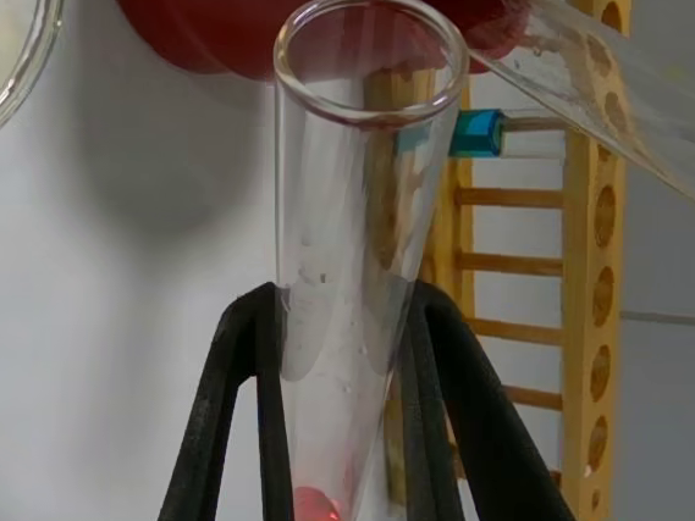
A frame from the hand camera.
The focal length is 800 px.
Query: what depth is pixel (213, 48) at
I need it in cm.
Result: 20.8
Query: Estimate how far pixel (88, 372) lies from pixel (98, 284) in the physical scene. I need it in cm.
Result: 2.4
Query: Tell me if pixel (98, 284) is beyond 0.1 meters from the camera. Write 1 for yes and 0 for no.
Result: 1
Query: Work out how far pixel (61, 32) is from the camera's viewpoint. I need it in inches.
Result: 7.8
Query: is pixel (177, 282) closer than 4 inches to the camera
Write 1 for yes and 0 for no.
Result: 0
